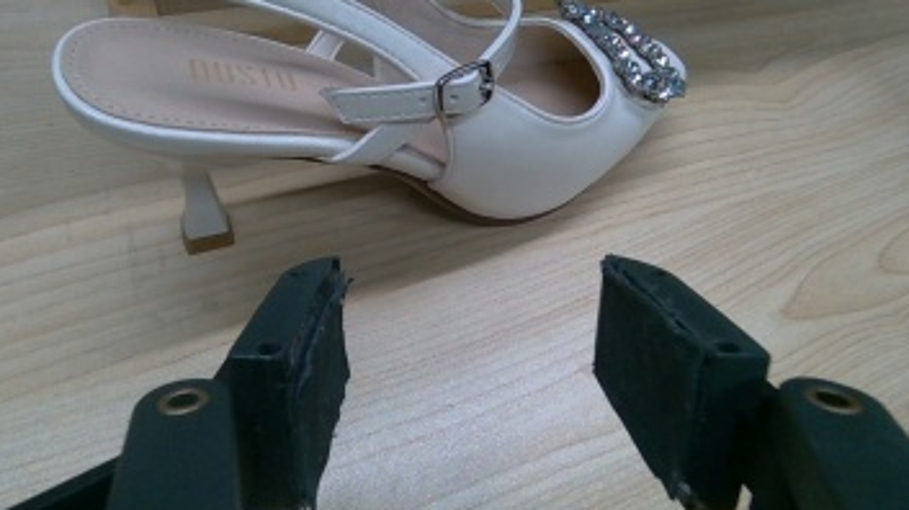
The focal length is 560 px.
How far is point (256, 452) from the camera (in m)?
0.07
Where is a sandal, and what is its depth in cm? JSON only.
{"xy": [500, 106], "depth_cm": 16.2}
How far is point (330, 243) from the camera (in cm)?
19.6
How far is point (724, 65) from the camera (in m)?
0.29
